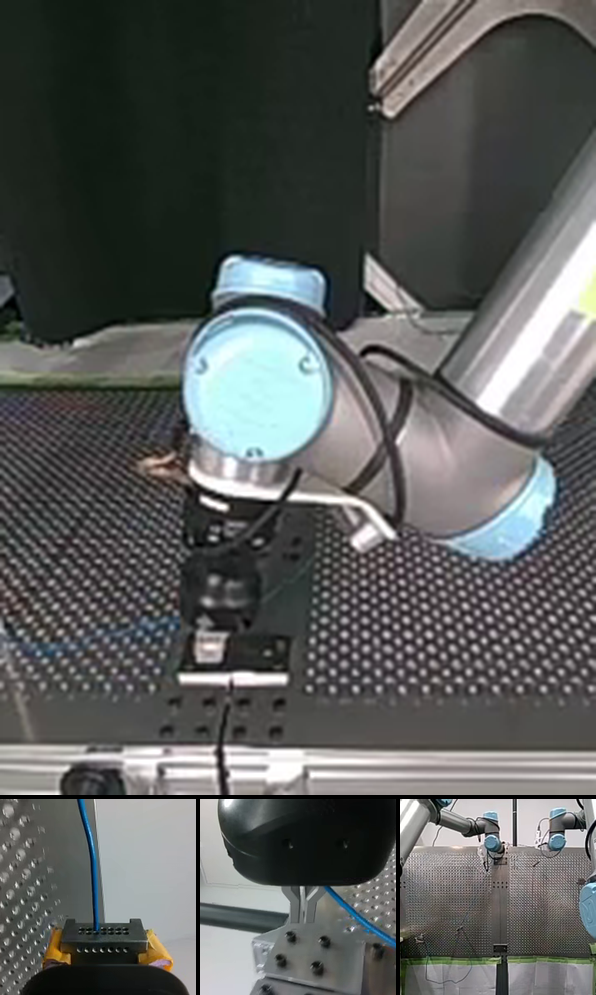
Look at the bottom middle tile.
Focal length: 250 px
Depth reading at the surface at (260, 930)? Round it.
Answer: 30 centimetres.
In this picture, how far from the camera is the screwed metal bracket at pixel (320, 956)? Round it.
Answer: 20 centimetres.
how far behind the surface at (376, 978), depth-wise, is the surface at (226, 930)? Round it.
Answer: 113 centimetres.
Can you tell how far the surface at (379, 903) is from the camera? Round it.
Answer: 27 centimetres.
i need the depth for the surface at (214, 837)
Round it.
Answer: 152 centimetres.
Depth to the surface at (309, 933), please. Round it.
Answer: 23 centimetres.
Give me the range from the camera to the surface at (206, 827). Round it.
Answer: 150 centimetres.
